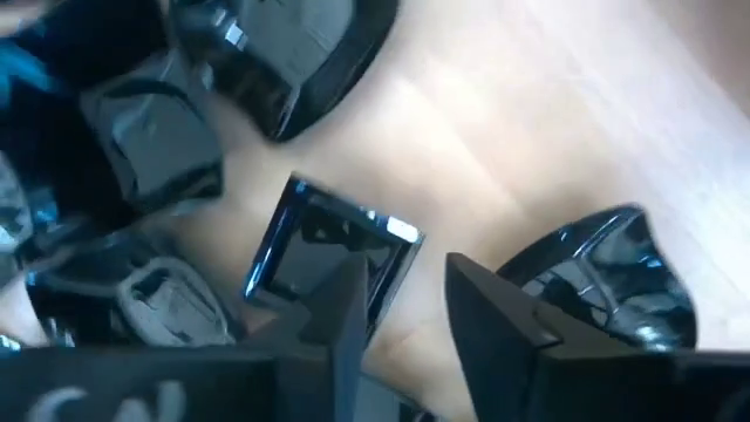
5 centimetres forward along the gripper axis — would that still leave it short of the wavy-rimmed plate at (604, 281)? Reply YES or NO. NO
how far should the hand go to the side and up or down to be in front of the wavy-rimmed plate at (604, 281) 7.2 centimetres to the right, 1.6 centimetres down
